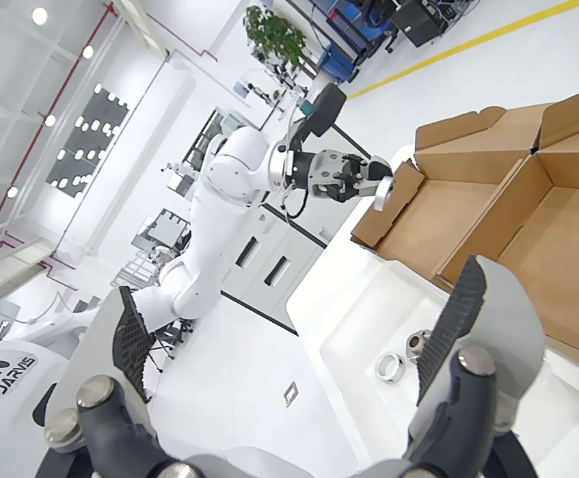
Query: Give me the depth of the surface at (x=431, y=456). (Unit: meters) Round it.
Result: 0.06 meters
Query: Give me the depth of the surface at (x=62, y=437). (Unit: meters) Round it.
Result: 0.07 meters
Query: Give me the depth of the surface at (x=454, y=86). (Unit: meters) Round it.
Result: 2.62 meters
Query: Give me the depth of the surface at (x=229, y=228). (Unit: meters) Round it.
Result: 0.57 meters
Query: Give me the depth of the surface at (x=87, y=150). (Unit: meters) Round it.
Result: 5.65 meters
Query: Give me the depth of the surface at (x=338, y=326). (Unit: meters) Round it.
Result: 0.53 meters
